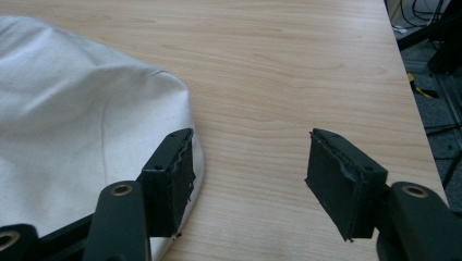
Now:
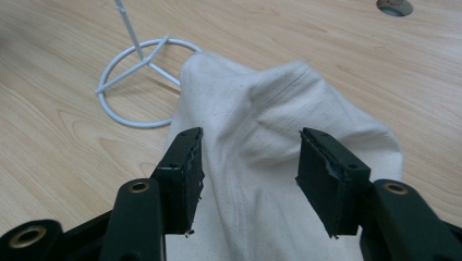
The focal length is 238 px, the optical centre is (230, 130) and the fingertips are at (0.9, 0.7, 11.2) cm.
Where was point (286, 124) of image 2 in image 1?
[4, 76]
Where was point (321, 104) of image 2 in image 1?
[46, 49]
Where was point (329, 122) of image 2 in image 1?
[59, 64]
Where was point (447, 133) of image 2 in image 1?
[260, 74]
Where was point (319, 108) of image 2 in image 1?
[44, 53]
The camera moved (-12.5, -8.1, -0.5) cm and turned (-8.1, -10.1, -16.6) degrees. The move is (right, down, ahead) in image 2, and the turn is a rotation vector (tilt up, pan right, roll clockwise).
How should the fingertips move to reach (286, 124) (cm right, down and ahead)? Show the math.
In image 1: (4, 76)
Lens distortion: small
Corrected for the turn = (4, 76) rotated by (8.1, 10.1, 16.6) degrees = (89, -4)
Parallax in x = 89 - 286 = -197 px
Pixels from centre = 89 - 230 = -141 px
Depth = (focal length × move right - pixels from centre × move ahead) / parallax = (238 × (-12.5) - (-141) × (-0.5)) / (-197) = (-2975 - 70.5) / (-197) = -3045.5 / (-197) = 15.5 cm
Right of the camera = (x - centre x) × depth / focal length = (286 - 230) × 15.5 / 238 = 3.6 cm
Down from the camera = (y - centre y) × depth / focal length = (124 - 130) × 15.5 / 238 = -0.4 cm
Offset = (right, down, depth) - fingertips = (3.6, -0.4, 15.5) - (0.9, 0.7, 11.2) = (2.7, -1.1, 4.3) cm
Would closing now pinch that exact spot? no
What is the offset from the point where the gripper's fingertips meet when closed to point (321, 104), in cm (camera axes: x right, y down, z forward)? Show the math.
In image 1: (46, 49)
Lens distortion: small
Corrected for the turn = (46, 49) rotated by (8.1, 10.1, 16.6) degrees = (128, -23)
Parallax in x = 128 - 321 = -193 px
Pixels from centre = 128 - 230 = -102 px
Depth = (focal length × move right - pixels from centre × move ahead) / parallax = (238 × (-12.5) - (-102) × (-0.5)) / (-193) = (-2975 - 51) / (-193) = -3026 / (-193) = 15.7 cm
Right of the camera = (x - centre x) × depth / focal length = (321 - 230) × 15.7 / 238 = 6.0 cm
Down from the camera = (y - centre y) × depth / focal length = (104 - 130) × 15.7 / 238 = -1.7 cm
Offset = (right, down, depth) - fingertips = (6.0, -1.7, 15.7) - (0.9, 0.7, 11.2) = (5.1, -2.4, 4.5) cm
Would closing now pinch that exact spot? no
